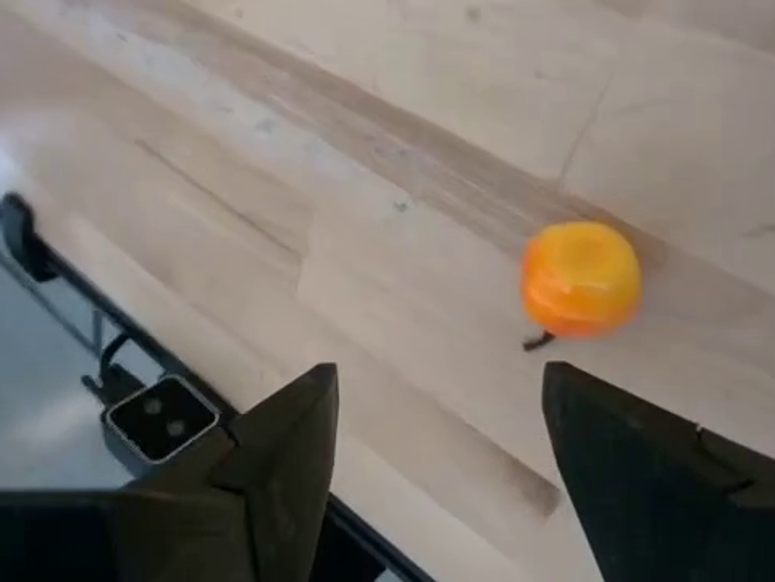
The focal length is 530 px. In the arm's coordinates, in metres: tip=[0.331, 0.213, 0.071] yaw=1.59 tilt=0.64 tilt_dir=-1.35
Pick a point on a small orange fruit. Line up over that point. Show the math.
Small orange fruit: at (582, 278)
Where the gripper would land: (523, 306)
Offset right in the picture ≈ 0.013 m
Offset up in the picture ≈ 0.012 m
Picture right, in the arm's axes = (cos(yaw), sin(yaw)) = (cos(1.59), sin(1.59)) = (-0.019, 1.000)
Picture up, in the arm's axes = (-sin(yaw), cos(yaw)) = (-1.000, -0.019)
Move = offset right × picture right + offset up × picture up = 0.013 × (-0.019, 1.000) + 0.012 × (-1.000, -0.019) = (-0.012, 0.013) m
Goal = tip + move = (0.331, 0.213) + (-0.012, 0.013) = (0.319, 0.226) m
Length of the move = √((-0.012)² + 0.013²) = 0.018 m
Lined up before moving (within 0.02 m)? 0.018 < 0.02, so yes
